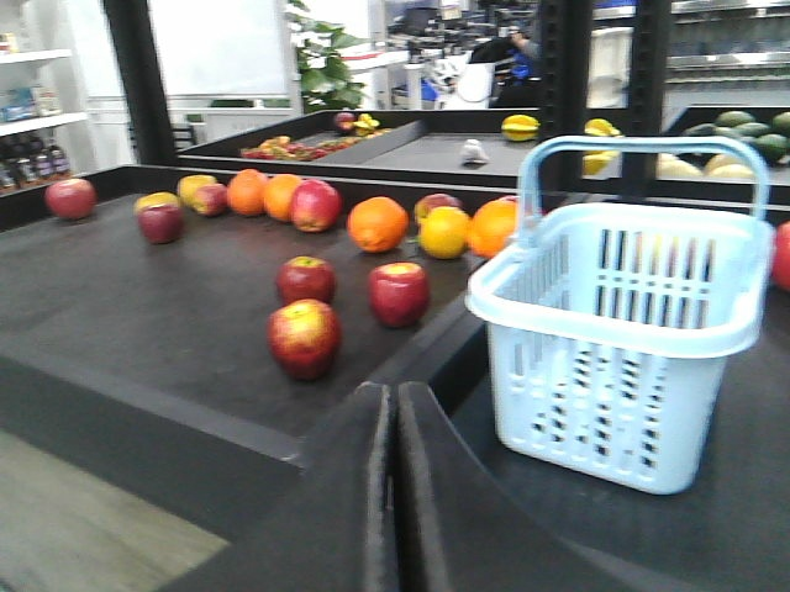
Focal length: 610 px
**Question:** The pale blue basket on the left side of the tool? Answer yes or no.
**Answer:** no

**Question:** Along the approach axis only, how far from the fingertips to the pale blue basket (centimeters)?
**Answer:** Around 26.0 cm forward.

